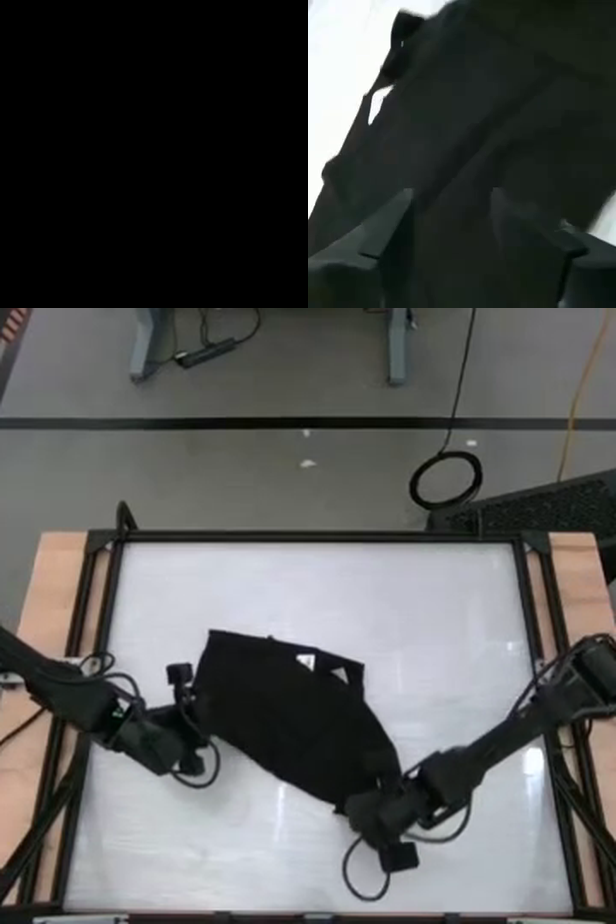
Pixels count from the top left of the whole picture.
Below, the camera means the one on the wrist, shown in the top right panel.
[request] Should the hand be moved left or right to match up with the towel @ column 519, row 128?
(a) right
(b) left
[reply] (a)
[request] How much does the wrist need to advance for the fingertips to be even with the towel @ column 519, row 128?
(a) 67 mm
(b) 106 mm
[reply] (b)
